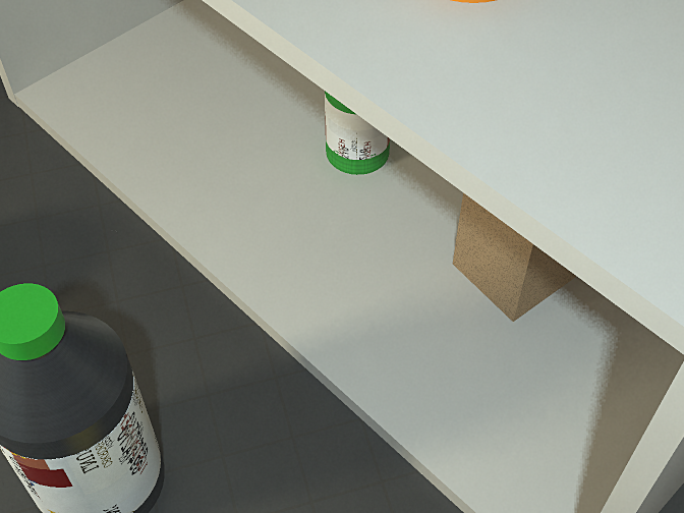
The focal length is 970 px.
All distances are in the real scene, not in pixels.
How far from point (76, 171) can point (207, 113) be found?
0.10 meters

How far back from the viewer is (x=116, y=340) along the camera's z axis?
0.45 m

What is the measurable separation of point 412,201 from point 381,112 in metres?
0.29

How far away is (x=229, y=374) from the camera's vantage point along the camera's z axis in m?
0.58

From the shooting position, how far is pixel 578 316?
0.59 metres

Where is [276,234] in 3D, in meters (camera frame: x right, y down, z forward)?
(-0.042, -0.014, 0.626)

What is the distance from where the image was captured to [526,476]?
0.53 meters

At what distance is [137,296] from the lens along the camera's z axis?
2.007 feet

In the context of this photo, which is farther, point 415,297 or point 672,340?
point 415,297

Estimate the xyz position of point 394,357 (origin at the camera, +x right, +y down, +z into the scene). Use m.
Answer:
(0.031, 0.060, 0.570)

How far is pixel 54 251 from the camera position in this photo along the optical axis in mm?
633

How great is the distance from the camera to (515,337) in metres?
0.58

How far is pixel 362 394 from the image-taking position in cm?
55.6

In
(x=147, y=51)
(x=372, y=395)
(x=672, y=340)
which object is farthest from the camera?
(x=147, y=51)

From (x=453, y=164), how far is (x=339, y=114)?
0.28 m

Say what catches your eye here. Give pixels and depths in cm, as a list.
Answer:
- bottle [65, 407]: 42.4 cm

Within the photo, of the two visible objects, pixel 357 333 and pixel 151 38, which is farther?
pixel 151 38

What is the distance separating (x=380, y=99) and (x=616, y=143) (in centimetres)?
8.7
